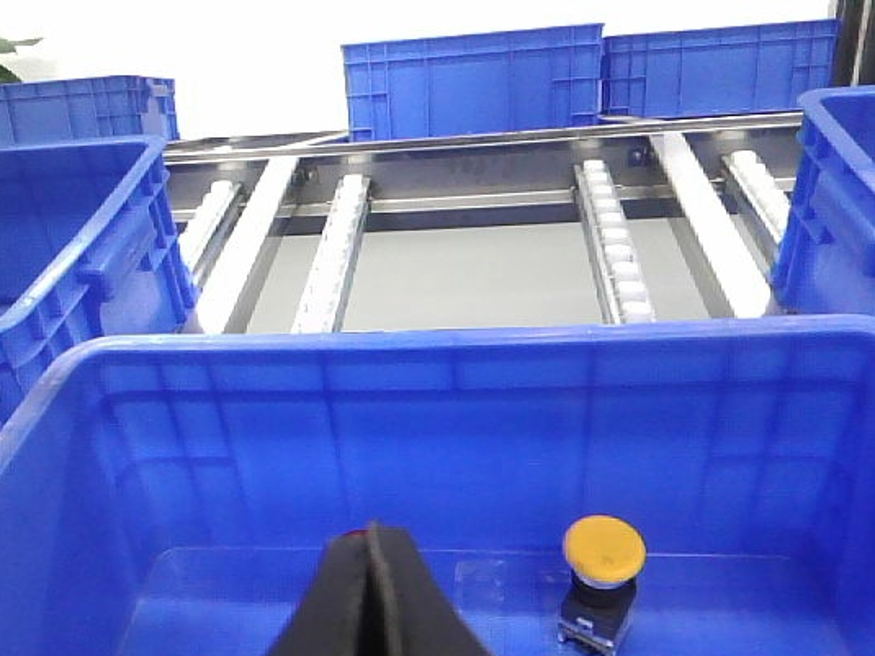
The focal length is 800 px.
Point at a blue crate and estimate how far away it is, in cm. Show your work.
Location: (519, 80)
Edges: (348, 94), (599, 74)
Apparent size = √((599 − 348)² + (94 − 74)²) = 252 px
Real size ≈ 41.8 cm
Distance from the camera = focal length × real size / apparent size = 800 × 41.8 / 252 = 132.7 cm
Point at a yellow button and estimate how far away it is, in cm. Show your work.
Location: (604, 547)
Edges: (565, 549), (645, 549)
Apparent size = 645 − 565 = 80 px
Real size ≈ 3.8 cm
Distance from the camera = focal length × real size / apparent size = 800 × 3.8 / 80 = 38.0 cm
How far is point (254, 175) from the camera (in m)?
1.074
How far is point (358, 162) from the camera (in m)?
1.058
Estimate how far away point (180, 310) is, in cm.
74.6
